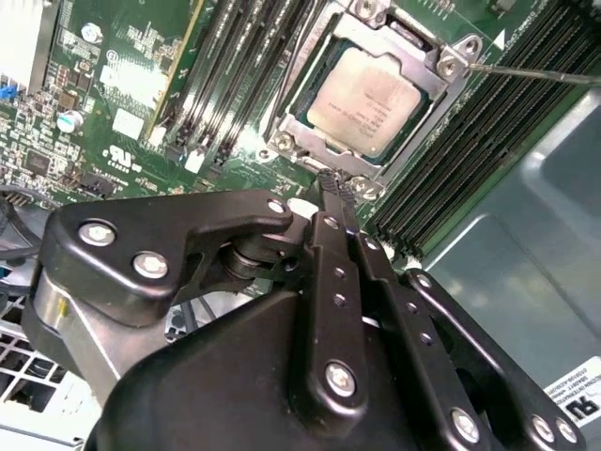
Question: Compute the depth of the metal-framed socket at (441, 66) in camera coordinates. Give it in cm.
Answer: I'd estimate 16.6 centimeters.

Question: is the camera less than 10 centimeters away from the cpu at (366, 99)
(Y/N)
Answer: N

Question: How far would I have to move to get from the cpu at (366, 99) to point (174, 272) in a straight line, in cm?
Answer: About 13.3 centimeters.

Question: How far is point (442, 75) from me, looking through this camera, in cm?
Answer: That's 16.9 centimeters.

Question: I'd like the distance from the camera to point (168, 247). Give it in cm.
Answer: I'd estimate 7.7 centimeters.

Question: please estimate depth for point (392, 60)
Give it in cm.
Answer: Roughly 16.4 centimeters.

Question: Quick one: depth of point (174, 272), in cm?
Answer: About 7.2 centimeters.

